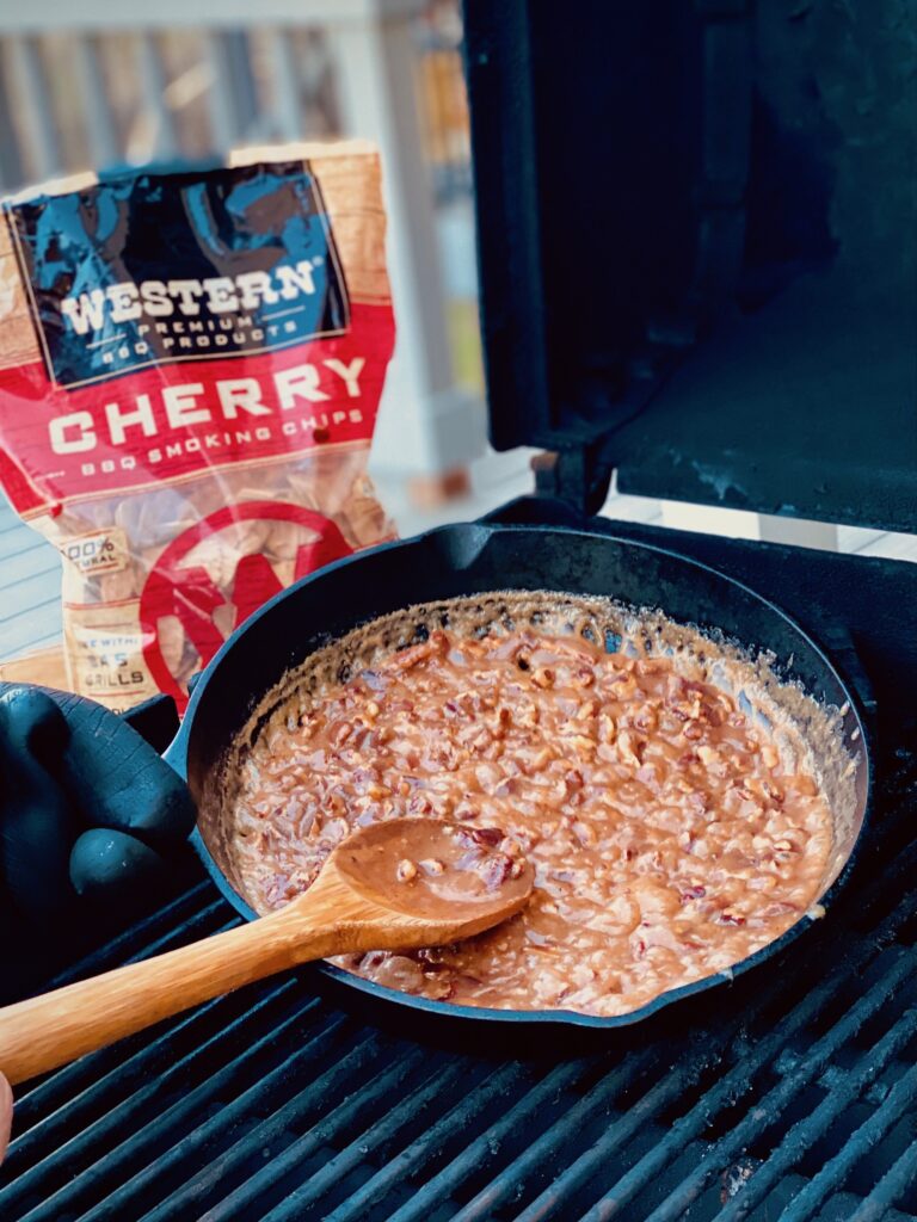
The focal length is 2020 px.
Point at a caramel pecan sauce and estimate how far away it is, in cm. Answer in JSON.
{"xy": [565, 797], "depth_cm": 73.2}
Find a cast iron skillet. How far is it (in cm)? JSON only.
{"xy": [460, 576], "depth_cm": 81.9}
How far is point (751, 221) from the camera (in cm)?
87.6
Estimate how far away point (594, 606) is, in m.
0.81
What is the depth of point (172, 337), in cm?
83.6
